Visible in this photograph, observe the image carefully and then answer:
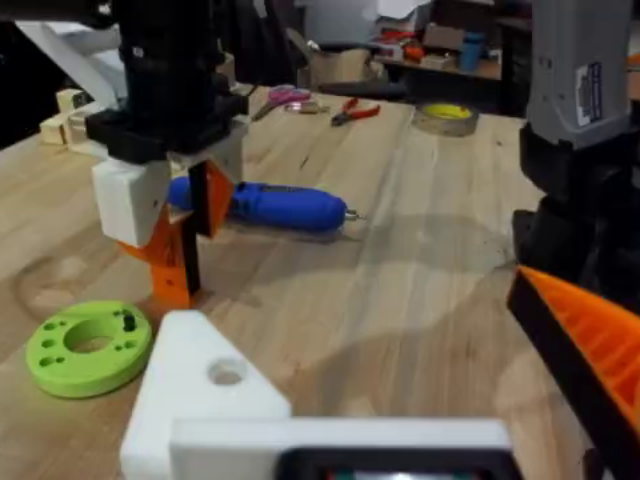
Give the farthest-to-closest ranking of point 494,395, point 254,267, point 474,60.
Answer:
point 474,60, point 254,267, point 494,395

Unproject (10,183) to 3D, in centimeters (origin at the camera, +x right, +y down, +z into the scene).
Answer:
(-39.3, -7.2, 59.2)

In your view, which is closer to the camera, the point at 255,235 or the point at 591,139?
the point at 591,139

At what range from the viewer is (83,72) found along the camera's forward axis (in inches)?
12.57

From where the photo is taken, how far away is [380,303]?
0.44m

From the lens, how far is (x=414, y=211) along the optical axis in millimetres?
592

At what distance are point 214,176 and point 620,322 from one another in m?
0.28

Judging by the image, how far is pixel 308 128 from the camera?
810 mm

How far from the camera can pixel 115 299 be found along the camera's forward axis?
1.377 ft

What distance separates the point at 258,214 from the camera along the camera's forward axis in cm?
52.2

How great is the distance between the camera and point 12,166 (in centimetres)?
63.3

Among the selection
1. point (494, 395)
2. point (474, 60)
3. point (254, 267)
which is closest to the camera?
point (494, 395)

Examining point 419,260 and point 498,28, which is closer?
point 419,260

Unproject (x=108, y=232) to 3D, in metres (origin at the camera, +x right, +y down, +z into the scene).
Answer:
(-0.152, -0.005, 0.339)

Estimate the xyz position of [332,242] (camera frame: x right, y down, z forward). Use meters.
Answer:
(0.013, 0.002, 0.523)

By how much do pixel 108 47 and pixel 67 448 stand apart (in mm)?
272

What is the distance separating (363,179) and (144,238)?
37.6 centimetres

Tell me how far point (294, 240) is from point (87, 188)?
0.28 m

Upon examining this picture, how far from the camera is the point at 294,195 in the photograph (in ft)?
1.69

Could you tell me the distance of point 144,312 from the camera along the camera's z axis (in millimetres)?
409

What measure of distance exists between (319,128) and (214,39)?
1.662 feet

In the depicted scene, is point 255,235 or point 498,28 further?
point 498,28

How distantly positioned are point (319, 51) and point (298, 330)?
1.32m
